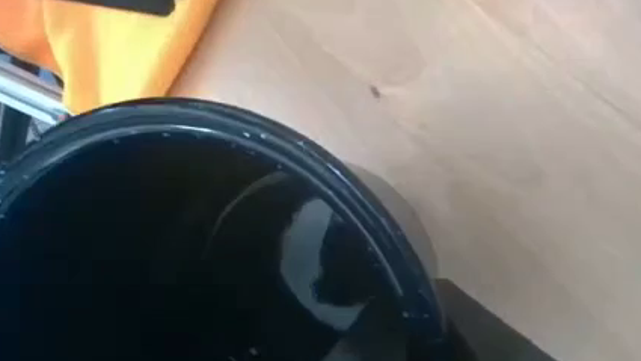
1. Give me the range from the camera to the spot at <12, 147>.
Approximately 18.5 inches
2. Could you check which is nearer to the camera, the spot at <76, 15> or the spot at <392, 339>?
The spot at <392, 339>
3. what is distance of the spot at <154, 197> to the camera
Approximately 5.2 inches
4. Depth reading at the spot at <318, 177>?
Approximately 3.2 inches
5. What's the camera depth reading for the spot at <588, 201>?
Approximately 5.0 inches
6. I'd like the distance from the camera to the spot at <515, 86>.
Approximately 5.6 inches
